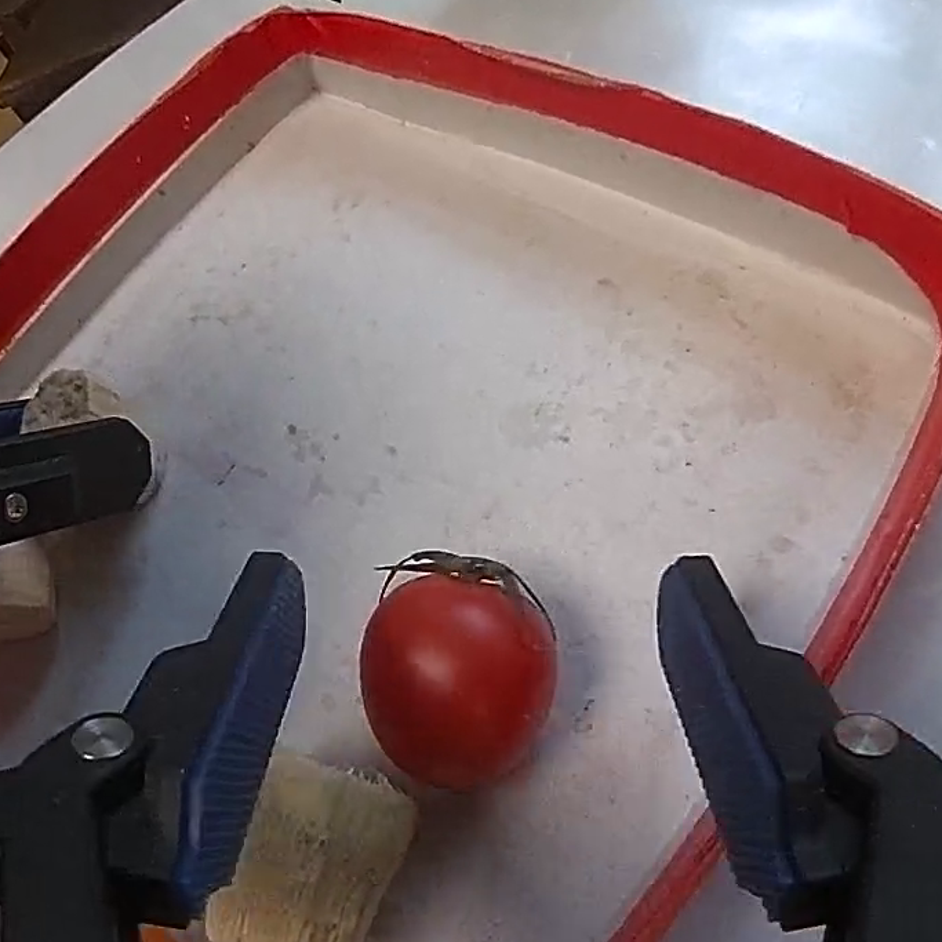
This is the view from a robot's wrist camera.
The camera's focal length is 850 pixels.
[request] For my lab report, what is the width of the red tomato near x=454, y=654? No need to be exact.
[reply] Approximately 3 cm.
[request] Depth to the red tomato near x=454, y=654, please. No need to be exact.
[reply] Approximately 12 cm.
